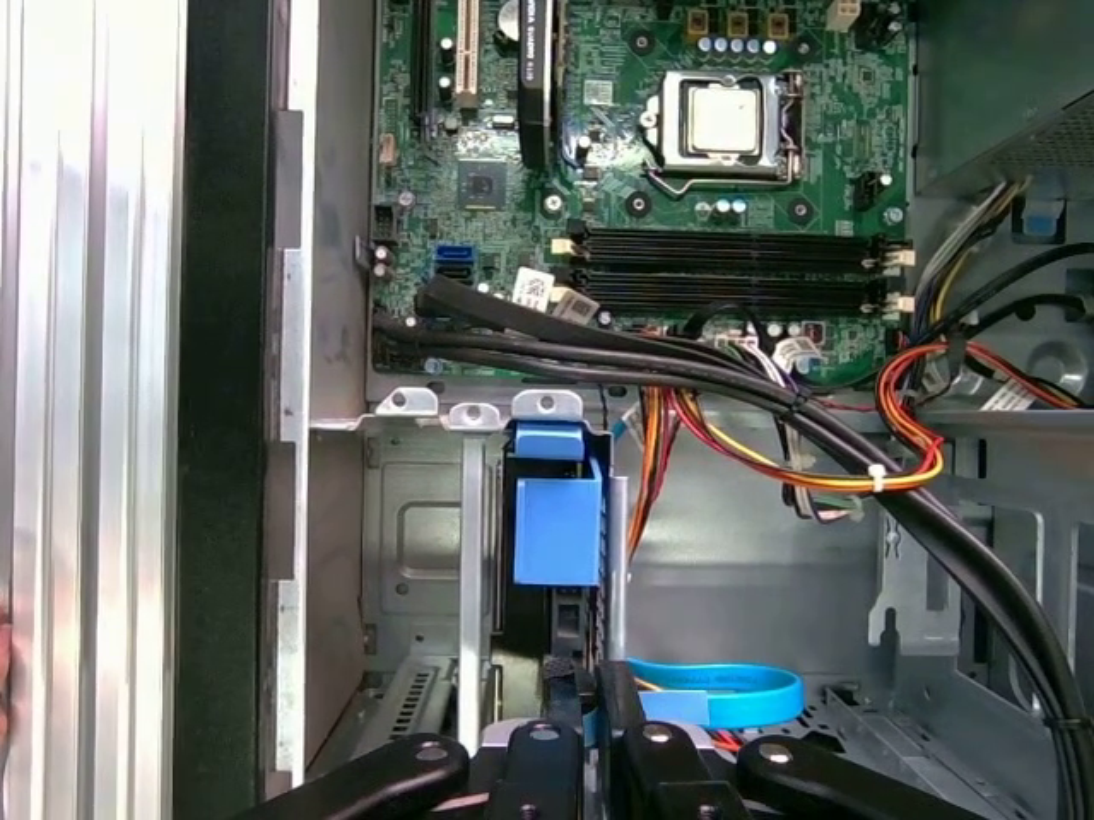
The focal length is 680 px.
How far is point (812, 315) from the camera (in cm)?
30.7
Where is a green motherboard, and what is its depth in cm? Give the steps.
Pixel: (453, 183)
Edges: (376, 158), (905, 158)
Apparent size = 905 − 376 = 529 px
Real size ≈ 24.3 cm
Distance = focal length × real size / apparent size = 680 × 24.3 / 529 = 31.2 cm
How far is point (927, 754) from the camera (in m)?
0.268
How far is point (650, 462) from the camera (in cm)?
25.1
